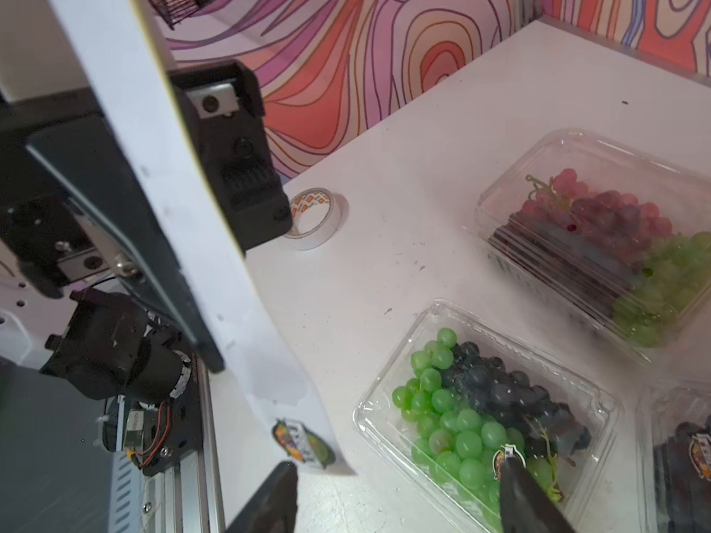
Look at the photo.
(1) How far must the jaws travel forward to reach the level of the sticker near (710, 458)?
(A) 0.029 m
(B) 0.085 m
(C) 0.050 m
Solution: (B)
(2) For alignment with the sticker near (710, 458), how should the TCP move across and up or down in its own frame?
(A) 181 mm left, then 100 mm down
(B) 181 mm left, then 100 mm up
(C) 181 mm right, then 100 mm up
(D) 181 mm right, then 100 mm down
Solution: (D)
